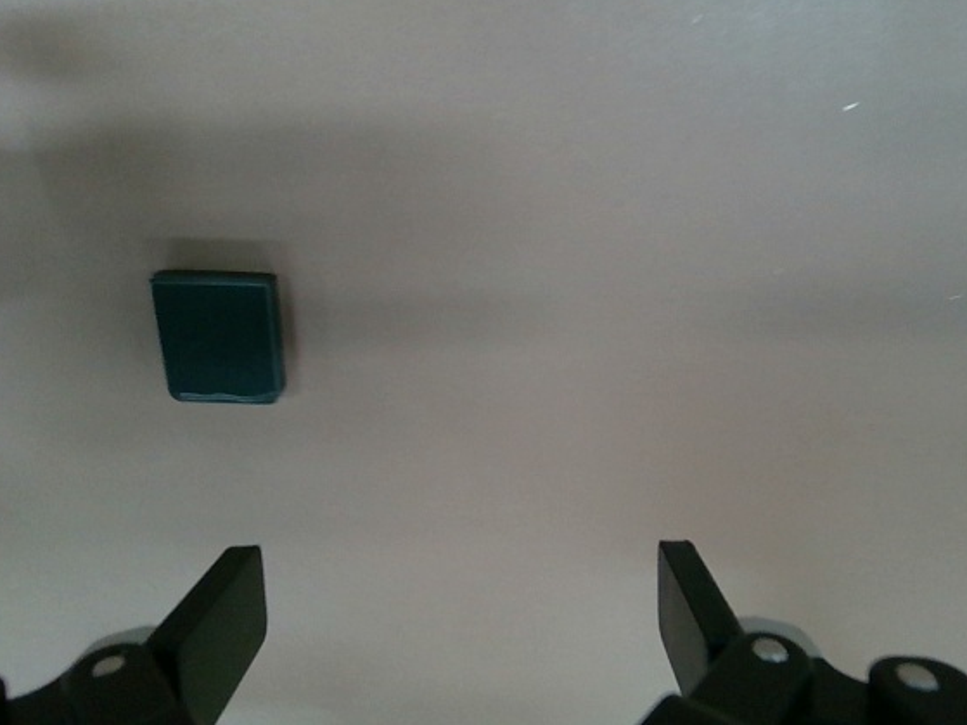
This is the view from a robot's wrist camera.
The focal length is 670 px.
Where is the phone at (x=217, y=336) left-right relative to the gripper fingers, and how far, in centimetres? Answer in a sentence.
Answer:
The horizontal offset in the image from the tool tip to the phone at (x=217, y=336) is 16.0 centimetres to the left.
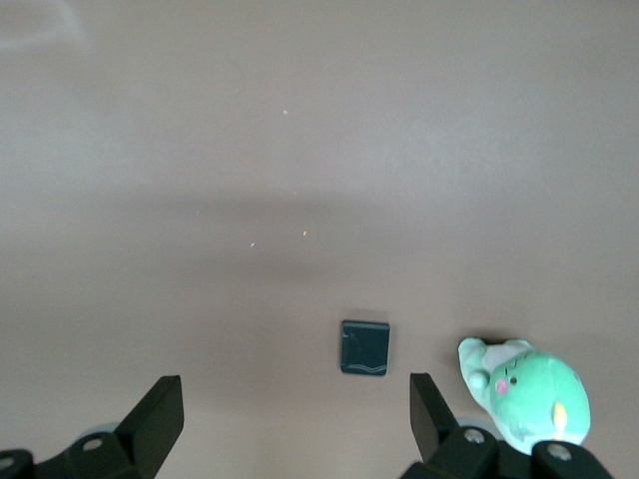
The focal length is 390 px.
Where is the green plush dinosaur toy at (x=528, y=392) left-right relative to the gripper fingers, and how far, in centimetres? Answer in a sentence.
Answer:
The horizontal offset in the image from the tool tip to the green plush dinosaur toy at (x=528, y=392) is 24.1 centimetres to the right.
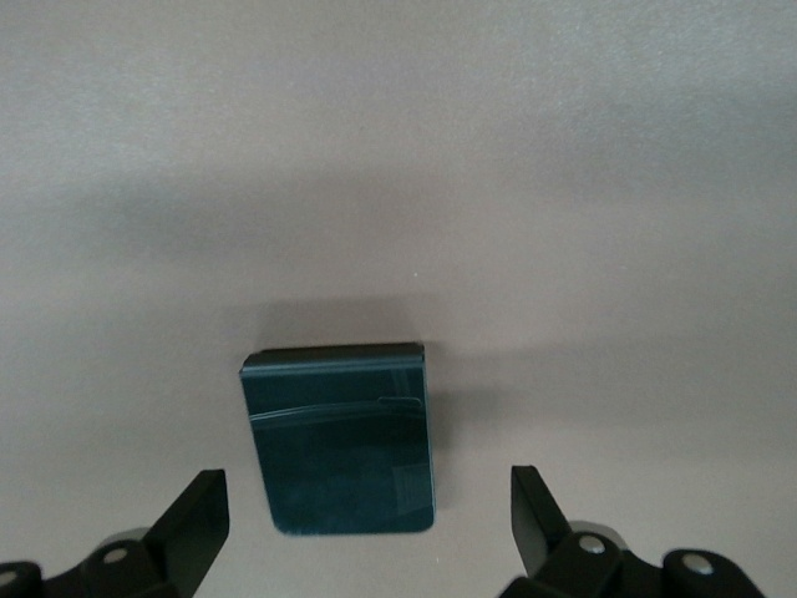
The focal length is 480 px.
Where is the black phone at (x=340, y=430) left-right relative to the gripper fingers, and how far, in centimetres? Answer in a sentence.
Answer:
The horizontal offset in the image from the tool tip to the black phone at (x=340, y=430) is 1.2 centimetres to the left.
